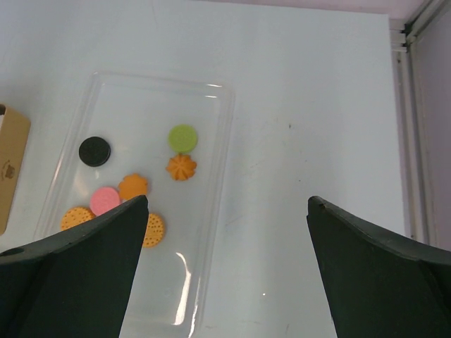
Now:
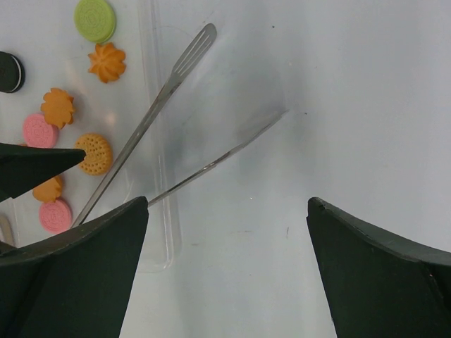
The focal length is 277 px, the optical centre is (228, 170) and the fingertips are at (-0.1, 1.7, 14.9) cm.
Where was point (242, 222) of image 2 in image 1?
[254, 313]
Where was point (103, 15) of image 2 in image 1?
[190, 138]
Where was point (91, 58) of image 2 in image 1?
[171, 161]
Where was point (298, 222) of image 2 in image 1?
[296, 320]
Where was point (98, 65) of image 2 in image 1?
[177, 167]
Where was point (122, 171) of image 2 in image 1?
[169, 250]
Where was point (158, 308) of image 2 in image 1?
out of view
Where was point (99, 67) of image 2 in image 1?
[177, 168]
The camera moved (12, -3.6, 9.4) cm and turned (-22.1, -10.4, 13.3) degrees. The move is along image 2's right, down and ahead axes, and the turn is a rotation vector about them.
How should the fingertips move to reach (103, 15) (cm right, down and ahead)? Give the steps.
Match in image 1: (190, 138)
Lens distortion: small
With the camera's turn undone = (190, 138) rotated by (22.1, 10.4, -13.3) degrees = (219, 26)
Parallax in x = 219 - 103 = 116 px
Pixels from centre = 219 - 228 = -9 px
Depth = (focal length * move right - pixels from centre * move ahead) / parallax = (277 * 12 - (-9) * 9.4) / 116 = (3324 - (-84.6)) / 116 = 3408.6 / 116 = 29.4 cm
Right of the camera ≈ -13.4 cm
Down from the camera ≈ -16.8 cm
Offset = (right, down, depth) - fingertips = (-13.4, -16.8, 29.4) - (-0.1, 1.7, 14.9) = (-13.3, -18.5, 14.5) cm
Would closing now pinch that exact spot? no
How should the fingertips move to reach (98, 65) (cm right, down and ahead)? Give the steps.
Match in image 1: (177, 167)
Lens distortion: small
With the camera's turn undone = (177, 167) rotated by (22.1, 10.4, -13.3) degrees = (214, 63)
Parallax in x = 214 - 98 = 116 px
Pixels from centre = 214 - 228 = -14 px
Depth = (focal length * move right - pixels from centre * move ahead) / parallax = (277 * 12 - (-14) * 9.4) / 116 = (3324 - (-131.6)) / 116 = 3455.6 / 116 = 29.8 cm
Right of the camera ≈ -14.2 cm
Down from the camera ≈ -11.4 cm
Offset = (right, down, depth) - fingertips = (-14.2, -11.4, 29.8) - (-0.1, 1.7, 14.9) = (-14.1, -13.1, 14.9) cm
Would closing now pinch that exact spot? no
